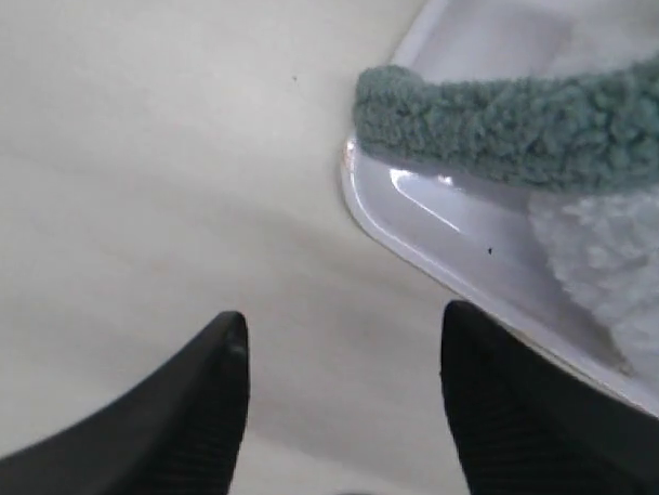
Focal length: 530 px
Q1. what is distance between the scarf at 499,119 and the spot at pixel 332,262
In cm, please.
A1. 10.5 cm

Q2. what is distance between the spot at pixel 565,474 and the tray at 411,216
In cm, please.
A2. 15.2 cm

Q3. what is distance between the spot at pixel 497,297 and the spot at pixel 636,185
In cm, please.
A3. 10.6 cm

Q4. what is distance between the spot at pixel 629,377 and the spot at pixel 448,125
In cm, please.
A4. 14.9 cm

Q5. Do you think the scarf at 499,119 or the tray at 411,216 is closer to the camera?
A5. the scarf

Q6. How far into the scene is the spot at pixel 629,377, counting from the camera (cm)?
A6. 22.1 cm

